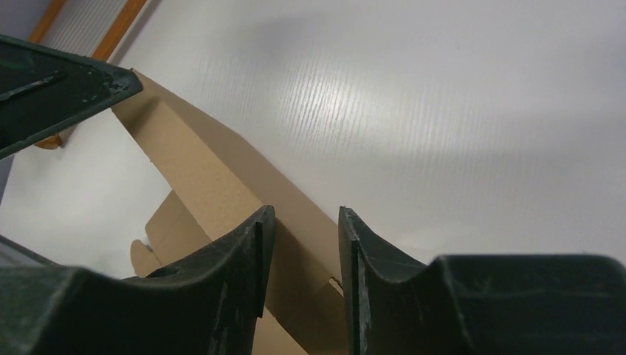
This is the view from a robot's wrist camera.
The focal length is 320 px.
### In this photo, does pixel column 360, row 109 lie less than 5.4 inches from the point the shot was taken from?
No

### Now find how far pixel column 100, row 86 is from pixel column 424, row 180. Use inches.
8.9

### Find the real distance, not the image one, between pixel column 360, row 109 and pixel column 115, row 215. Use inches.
12.8

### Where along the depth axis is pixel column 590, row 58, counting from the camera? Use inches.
8.8

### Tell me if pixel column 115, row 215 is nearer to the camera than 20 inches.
Yes

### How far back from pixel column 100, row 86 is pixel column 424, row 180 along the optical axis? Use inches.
3.1

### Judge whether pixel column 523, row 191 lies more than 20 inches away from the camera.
No

